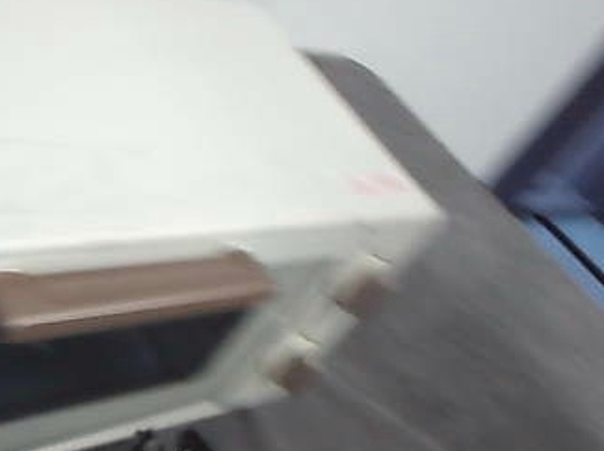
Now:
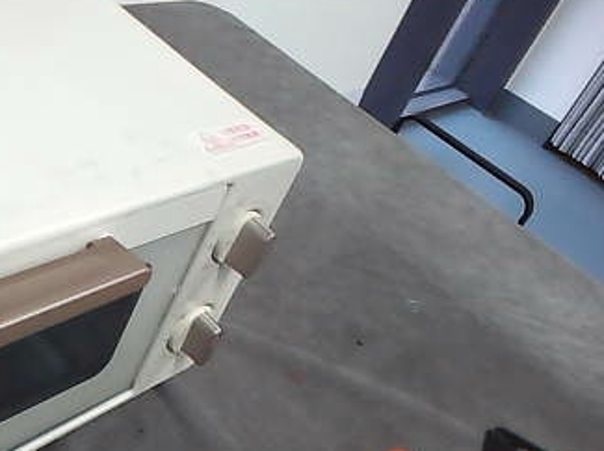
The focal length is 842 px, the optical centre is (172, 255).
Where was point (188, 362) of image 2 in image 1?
[275, 391]
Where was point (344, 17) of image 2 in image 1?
[485, 93]
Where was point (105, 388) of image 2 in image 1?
[189, 396]
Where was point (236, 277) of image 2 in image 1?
[349, 319]
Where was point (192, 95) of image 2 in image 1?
[343, 136]
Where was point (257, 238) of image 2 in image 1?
[378, 285]
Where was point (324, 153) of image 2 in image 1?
[441, 221]
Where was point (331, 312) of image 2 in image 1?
[420, 378]
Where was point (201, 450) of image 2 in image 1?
out of view
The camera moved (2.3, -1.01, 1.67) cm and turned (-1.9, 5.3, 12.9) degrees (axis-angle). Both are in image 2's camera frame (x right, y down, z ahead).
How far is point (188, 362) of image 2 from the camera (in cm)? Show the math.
In image 1: (275, 391)
Lens distortion: small
Without the rotation = (275, 391) rotated by (1.9, -5.3, -12.9) degrees = (221, 344)
Parallax in x = 221 - 188 = 33 px
Pixels from centre = 221 - 172 = 49 px
Depth = (focal length × move right - pixels from centre × move ahead) / parallax = (842 × 2.3 - 49 × 1.67) / 33 = (1936.6 - 81.83) / 33 = 1854.77 / 33 = 56.2 cm
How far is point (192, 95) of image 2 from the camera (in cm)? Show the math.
In image 1: (343, 136)
Lens distortion: small
Without the rotation = (343, 136) rotated by (1.9, -5.3, -12.9) degrees = (231, 83)
Parallax in x = 231 - 192 = 39 px
Pixels from centre = 231 - 172 = 59 px
Depth = (focal length × move right - pixels from centre × move ahead) / parallax = (842 × 2.3 - 59 × 1.67) / 39 = (1936.6 - 98.53) / 39 = 1838.07 / 39 = 47.1 cm
